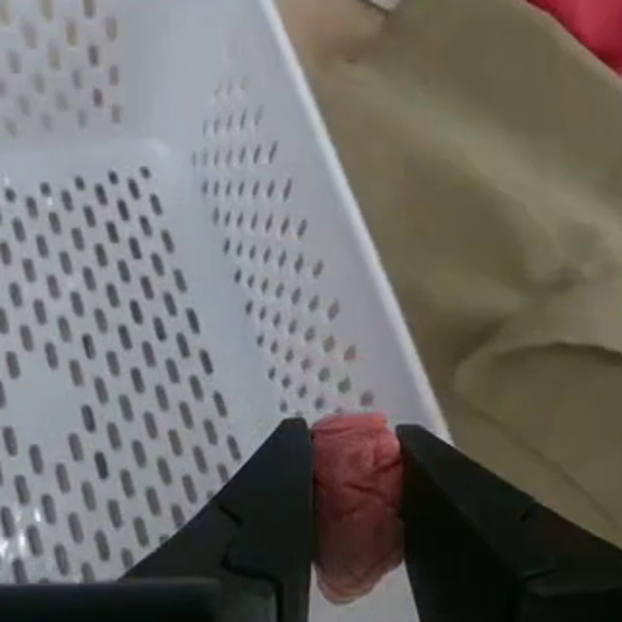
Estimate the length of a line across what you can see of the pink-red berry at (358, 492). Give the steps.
Real span ~ 2.9 cm
Edge pixels: (358, 414), (358, 597)
Span in the image = 597 - 414 = 183 px
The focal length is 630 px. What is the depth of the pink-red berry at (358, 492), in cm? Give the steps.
Distance = focal length * real span / span in the image = 630 * 2.9 / 183 = 10.0 cm
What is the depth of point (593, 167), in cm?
25.6
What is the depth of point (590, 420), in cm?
21.0
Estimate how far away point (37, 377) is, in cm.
18.6
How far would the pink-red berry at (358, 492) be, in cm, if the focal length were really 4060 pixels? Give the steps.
Distance = focal length * real span / span in the image = 4060 * 2.9 / 183 = 64.3 cm
